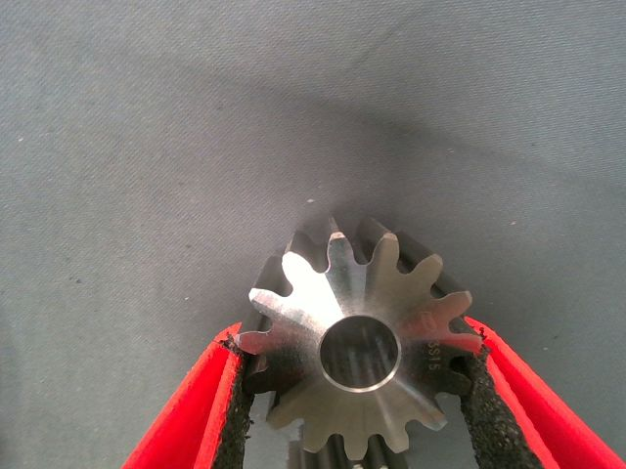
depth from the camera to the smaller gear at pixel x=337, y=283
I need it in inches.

2.9 in

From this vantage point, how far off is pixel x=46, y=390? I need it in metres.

0.121 m

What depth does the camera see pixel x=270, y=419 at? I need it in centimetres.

7.9 cm

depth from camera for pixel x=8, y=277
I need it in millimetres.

108 mm

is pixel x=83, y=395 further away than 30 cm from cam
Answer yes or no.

no

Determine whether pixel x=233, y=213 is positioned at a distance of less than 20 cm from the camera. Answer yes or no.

yes

